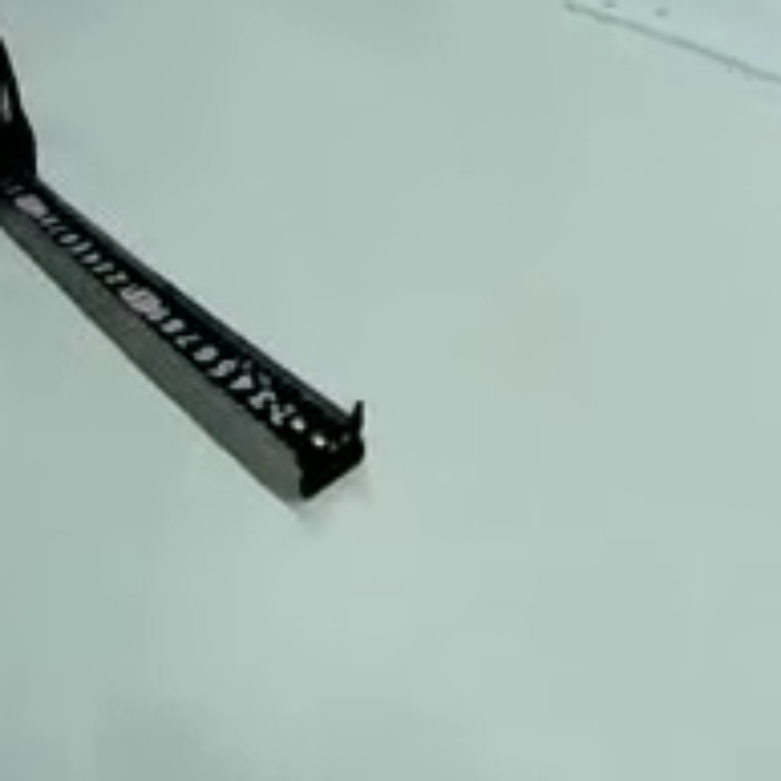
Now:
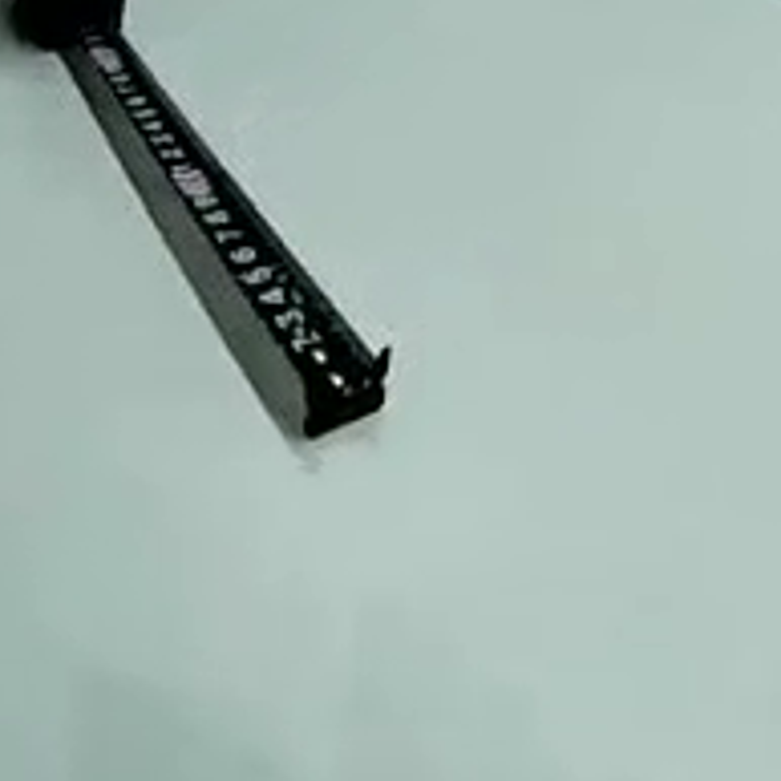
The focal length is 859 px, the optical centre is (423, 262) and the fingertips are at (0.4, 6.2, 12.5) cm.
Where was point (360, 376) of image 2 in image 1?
[339, 434]
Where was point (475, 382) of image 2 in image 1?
[439, 429]
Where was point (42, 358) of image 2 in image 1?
[38, 476]
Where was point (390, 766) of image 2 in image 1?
out of view
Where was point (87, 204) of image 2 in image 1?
[40, 336]
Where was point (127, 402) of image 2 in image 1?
[112, 502]
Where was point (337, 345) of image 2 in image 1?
[312, 412]
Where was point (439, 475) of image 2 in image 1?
[425, 519]
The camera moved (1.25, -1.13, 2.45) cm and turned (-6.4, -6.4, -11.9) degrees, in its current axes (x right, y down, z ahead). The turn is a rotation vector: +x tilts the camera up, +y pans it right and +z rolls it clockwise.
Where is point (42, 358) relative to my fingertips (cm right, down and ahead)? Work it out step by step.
Match in image 1: (38, 476)
Lens distortion: too large to triangulate
Depth ≈ 22.8 cm
Right of the camera ≈ -10.9 cm
Down from the camera ≈ 2.7 cm
From the fingertips = (right, down, depth) - fingertips = (-10.9, 2.7, 22.8) - (0.4, 6.2, 12.5) = (-11.3, -3.5, 10.3) cm
Would the fingertips close on that exact spot? no
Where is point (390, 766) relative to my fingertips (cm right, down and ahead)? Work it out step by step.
Match in image 1: out of view, so can't triangulate
Depth ≈ 15.8 cm
Right of the camera ≈ -0.7 cm
Down from the camera ≈ 10.6 cm
From the fingertips = (right, down, depth) - fingertips = (-0.7, 10.6, 15.8) - (0.4, 6.2, 12.5) = (-1.1, 4.4, 3.3) cm
Would the fingertips close on that exact spot? no
